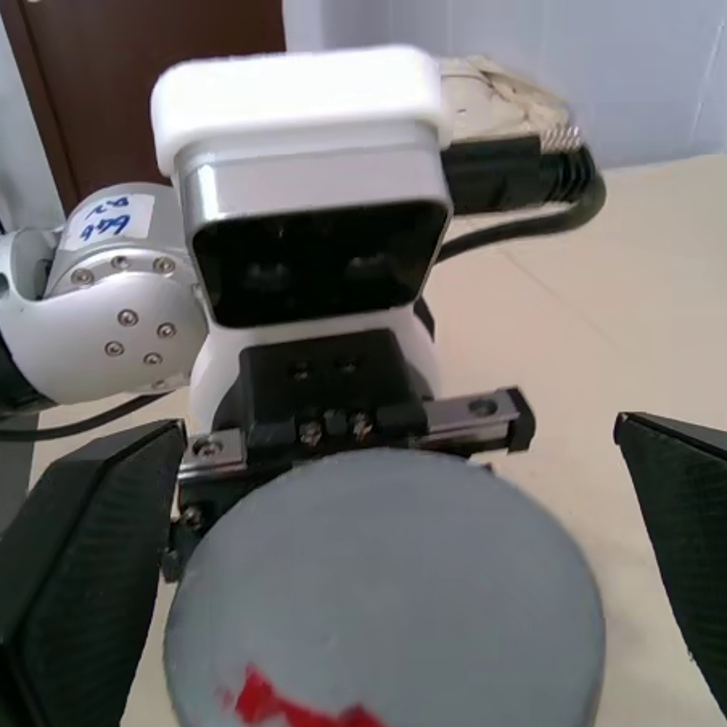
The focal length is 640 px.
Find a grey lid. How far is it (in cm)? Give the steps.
Position in the image: (393, 583)
Endpoints: (171, 611), (600, 611)
Size in pixels = 600 - 171 = 429 px
Physical size ≈ 5.2 cm
Depth = focal length * physical size / size in pixels = 640 * 5.2 / 429 = 7.8 cm
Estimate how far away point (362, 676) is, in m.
0.066
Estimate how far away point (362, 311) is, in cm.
13.2
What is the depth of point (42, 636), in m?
0.058
